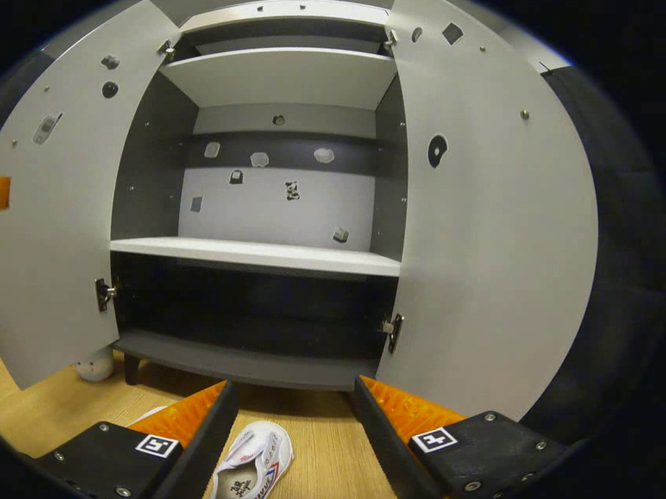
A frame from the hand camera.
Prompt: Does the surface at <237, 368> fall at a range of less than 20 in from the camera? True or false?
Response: True

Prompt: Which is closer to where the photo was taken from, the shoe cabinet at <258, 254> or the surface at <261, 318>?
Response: The shoe cabinet at <258, 254>

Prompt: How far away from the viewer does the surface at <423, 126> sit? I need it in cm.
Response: 28 cm

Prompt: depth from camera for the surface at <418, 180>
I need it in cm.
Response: 31 cm

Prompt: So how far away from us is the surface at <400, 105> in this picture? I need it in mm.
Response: 400 mm

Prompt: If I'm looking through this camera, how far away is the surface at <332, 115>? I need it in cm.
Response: 60 cm

